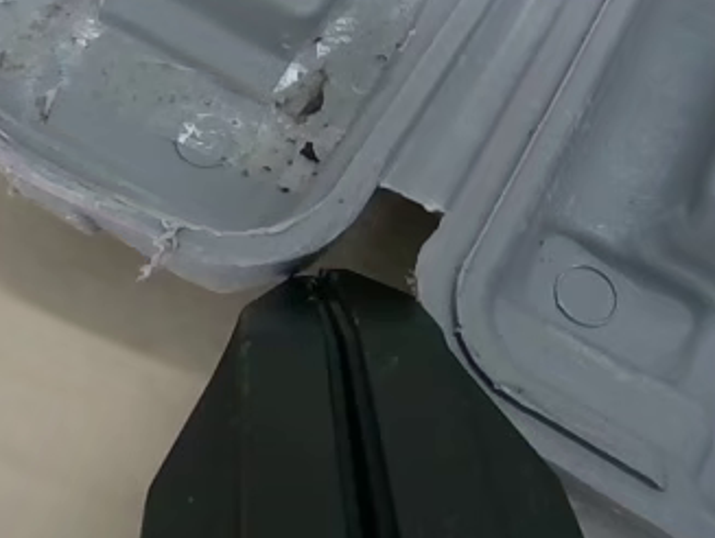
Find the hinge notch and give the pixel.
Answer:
(394, 221)

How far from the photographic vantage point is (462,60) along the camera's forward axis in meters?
0.098

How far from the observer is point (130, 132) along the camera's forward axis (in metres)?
0.102

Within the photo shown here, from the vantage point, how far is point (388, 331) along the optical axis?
0.260 ft

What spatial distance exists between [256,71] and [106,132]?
0.020 m

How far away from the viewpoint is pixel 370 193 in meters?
0.089

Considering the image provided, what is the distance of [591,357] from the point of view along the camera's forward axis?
9.6cm

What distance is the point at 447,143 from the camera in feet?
0.304

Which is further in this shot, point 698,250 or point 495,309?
point 698,250

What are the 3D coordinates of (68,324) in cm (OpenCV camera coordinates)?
(-3.6, 0.7, 10.4)

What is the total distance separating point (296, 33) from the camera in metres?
0.109

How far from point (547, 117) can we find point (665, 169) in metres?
0.024

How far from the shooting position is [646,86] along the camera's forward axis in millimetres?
119

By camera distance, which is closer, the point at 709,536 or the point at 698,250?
the point at 709,536

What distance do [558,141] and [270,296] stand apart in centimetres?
3.9

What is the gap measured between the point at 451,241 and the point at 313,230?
0.014 metres

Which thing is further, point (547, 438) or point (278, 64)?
point (278, 64)

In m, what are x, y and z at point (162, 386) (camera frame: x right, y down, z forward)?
(-0.024, 0.014, 0.103)
